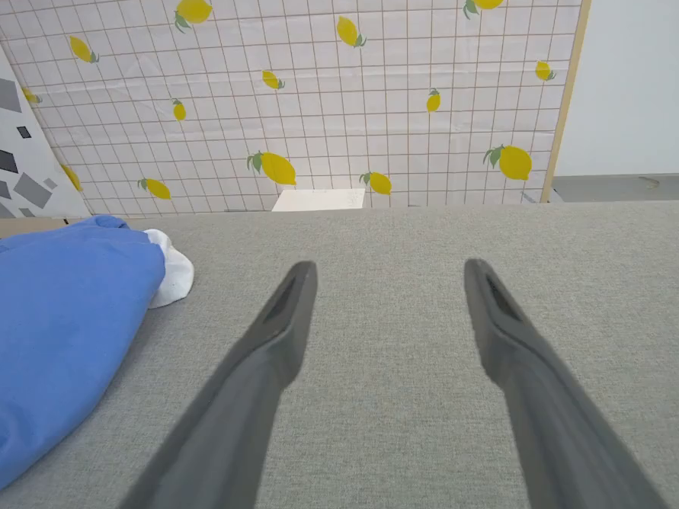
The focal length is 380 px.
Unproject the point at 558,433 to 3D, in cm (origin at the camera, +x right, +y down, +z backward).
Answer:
(3.6, 3.0, -5.8)

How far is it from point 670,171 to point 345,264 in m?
1.209

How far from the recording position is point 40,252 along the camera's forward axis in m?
0.298

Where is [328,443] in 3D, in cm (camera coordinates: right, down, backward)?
(-0.6, 11.0, -22.0)

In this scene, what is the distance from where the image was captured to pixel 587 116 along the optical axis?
946 millimetres

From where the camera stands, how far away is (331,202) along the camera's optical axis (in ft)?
3.038

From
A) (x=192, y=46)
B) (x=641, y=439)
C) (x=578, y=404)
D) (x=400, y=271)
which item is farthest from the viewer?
(x=192, y=46)

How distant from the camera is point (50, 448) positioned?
0.234 meters

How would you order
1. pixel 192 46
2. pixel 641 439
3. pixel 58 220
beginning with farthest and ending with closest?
pixel 58 220
pixel 192 46
pixel 641 439

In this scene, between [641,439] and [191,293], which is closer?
[641,439]

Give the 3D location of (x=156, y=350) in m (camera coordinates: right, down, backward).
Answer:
(-0.137, 0.073, -0.295)

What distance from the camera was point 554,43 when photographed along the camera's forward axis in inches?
27.85

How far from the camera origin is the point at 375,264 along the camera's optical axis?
345 millimetres

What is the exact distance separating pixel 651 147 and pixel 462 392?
3.850 feet

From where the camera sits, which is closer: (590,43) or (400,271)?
(400,271)

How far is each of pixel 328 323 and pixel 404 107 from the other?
67.8 cm

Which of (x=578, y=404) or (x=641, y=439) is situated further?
(x=641, y=439)

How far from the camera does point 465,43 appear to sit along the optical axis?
28.85 inches

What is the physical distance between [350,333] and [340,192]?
0.711 meters

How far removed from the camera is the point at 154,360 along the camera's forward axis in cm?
28.8

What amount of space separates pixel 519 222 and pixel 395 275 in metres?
0.165

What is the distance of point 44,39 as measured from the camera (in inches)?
32.87

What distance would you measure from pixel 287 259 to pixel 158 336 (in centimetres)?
12.6
